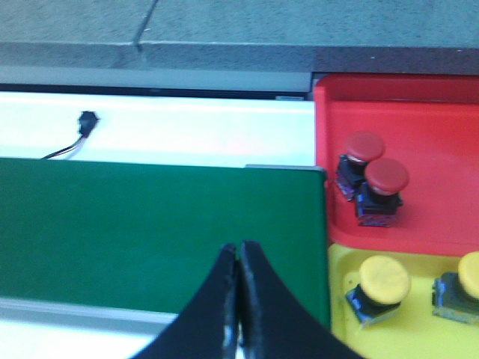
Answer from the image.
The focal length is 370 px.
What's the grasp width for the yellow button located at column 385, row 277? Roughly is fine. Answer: 4 cm.
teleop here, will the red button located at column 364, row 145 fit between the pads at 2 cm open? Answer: No.
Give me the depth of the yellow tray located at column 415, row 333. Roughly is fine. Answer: 33 cm.
